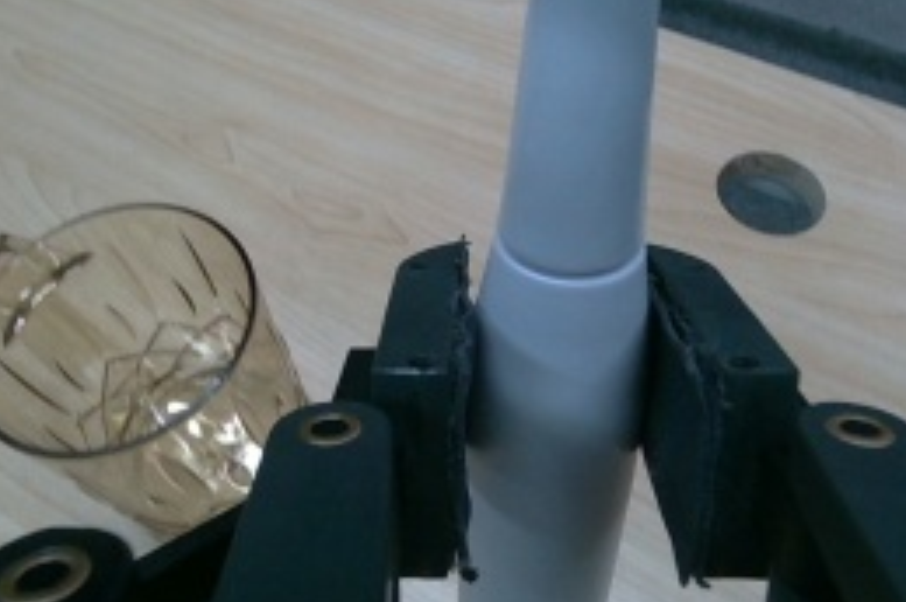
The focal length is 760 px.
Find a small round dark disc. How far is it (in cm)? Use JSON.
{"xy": [767, 194], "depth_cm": 35.2}
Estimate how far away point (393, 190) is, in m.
0.353
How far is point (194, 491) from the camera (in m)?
0.221
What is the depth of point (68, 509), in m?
0.273
